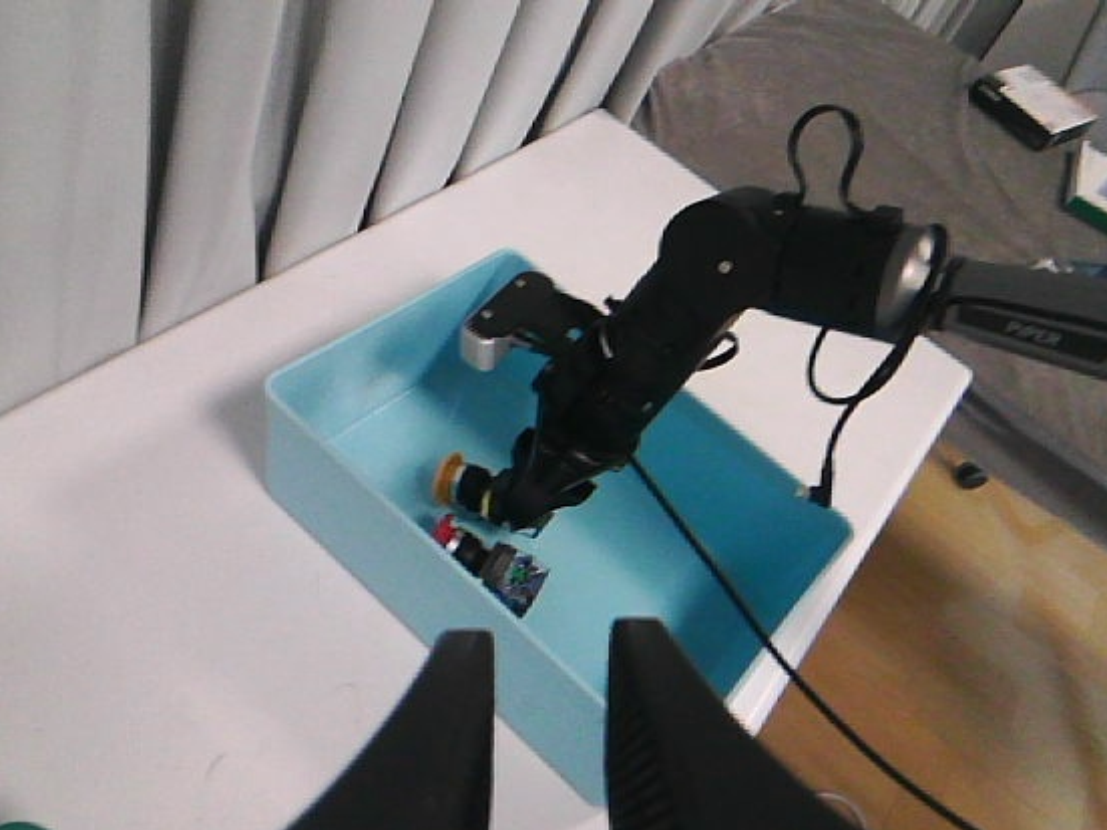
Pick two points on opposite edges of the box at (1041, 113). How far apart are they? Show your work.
True span ≈ 13.6 cm
Edges: (995, 75), (1072, 139)
Apparent span = √((1072 - 995)² + (139 - 75)²) = 100 px
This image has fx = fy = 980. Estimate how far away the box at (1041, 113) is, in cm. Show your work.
Depth = focal length · true span / apparent span = 980 · 13.6 / 100 = 133.3 cm
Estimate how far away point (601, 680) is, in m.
0.64
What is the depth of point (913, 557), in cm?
190.0
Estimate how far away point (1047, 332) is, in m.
0.41
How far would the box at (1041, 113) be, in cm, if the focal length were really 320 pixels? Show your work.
Depth = focal length · true span / apparent span = 320 · 13.6 / 100 = 43.5 cm
